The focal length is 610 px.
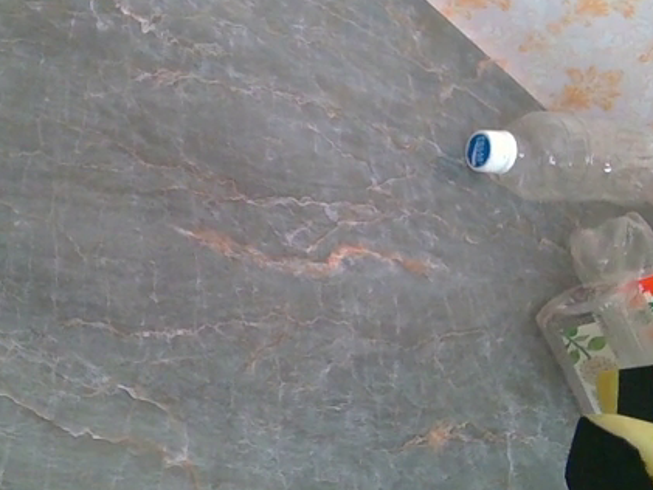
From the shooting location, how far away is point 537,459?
0.396 metres

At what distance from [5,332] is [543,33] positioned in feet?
1.563

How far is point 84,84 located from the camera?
277 millimetres

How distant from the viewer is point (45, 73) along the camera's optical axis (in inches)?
10.44

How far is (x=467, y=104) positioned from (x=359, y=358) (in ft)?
0.829

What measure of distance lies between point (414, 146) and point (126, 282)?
0.782 ft

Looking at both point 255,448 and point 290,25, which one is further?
point 290,25

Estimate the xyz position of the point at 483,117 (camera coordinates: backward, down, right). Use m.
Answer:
(-0.498, -0.102, 0.124)

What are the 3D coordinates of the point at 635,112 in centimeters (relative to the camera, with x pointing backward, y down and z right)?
(-57.0, -11.9, 27.4)

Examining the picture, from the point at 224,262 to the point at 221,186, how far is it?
41 millimetres

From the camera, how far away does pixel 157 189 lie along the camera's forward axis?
284mm

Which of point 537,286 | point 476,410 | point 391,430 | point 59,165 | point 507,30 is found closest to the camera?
point 59,165

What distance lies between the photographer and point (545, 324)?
43.4 centimetres

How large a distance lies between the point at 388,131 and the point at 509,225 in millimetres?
124

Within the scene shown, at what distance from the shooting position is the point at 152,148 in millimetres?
290

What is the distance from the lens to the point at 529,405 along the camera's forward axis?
0.409 meters

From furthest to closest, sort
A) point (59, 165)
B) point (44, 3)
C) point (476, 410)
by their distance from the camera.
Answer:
1. point (476, 410)
2. point (44, 3)
3. point (59, 165)

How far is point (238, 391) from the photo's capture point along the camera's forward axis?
0.277 meters

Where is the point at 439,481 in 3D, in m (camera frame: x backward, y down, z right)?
(-0.337, 0.126, 0.060)

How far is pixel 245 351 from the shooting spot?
0.287 m

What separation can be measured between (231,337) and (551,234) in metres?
0.313

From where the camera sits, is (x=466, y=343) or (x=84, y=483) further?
(x=466, y=343)
